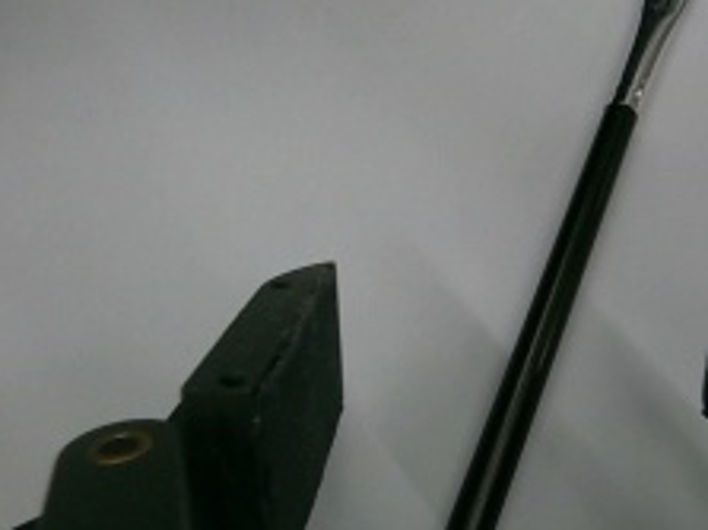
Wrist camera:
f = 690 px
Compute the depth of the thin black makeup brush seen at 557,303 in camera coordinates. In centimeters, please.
Roughly 12.3 cm.
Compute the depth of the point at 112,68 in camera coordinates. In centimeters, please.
Roughly 16.8 cm.
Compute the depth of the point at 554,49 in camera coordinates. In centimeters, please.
Roughly 15.5 cm.
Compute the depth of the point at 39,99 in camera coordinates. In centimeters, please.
Roughly 16.5 cm.
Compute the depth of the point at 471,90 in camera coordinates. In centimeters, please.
Roughly 15.2 cm.
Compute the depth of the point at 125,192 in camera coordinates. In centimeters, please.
Roughly 15.0 cm.
